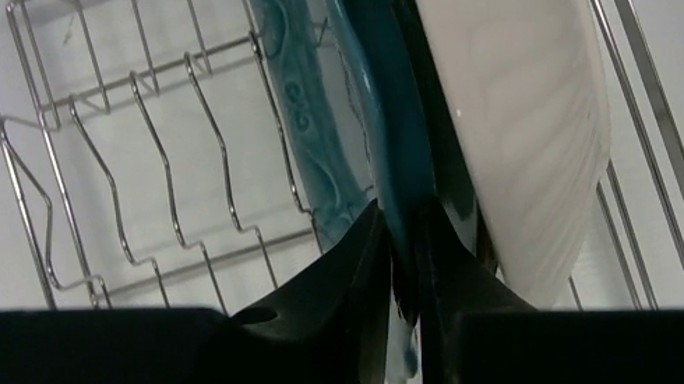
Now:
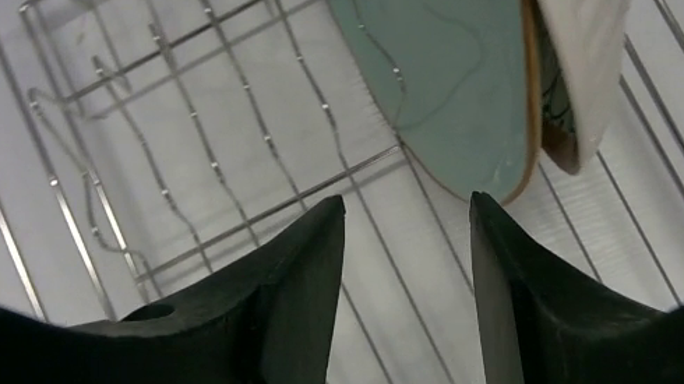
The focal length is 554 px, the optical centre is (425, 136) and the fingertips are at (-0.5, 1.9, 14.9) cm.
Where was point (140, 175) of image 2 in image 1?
[107, 193]
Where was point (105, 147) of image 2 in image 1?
[78, 155]
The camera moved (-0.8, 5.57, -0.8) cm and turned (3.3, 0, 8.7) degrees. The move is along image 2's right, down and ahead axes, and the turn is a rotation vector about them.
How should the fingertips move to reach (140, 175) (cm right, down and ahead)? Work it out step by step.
In image 1: (107, 193)
Lens distortion: small
Without the rotation = (107, 193) rotated by (-3.3, 0, -8.7) degrees = (119, 273)
Disparity in y = 273 - 175 = 98 px
Pixels from centre = 273 - 136 = 137 px
Depth = (focal length * move down - pixels from centre * move ahead) / disparity = (554 * 5.57 - 137 * (-0.8)) / 98 = (3085.78 - (-109.6)) / 98 = 3195.38 / 98 = 32.6 cm
Right of the camera ~ -16.9 cm
Down from the camera ~ 2.3 cm
From the fingertips = (right, down, depth) - fingertips = (-16.9, 2.3, 32.6) - (-0.5, 1.9, 14.9) = (-16.4, 0.4, 17.7) cm
Between the fingers? no
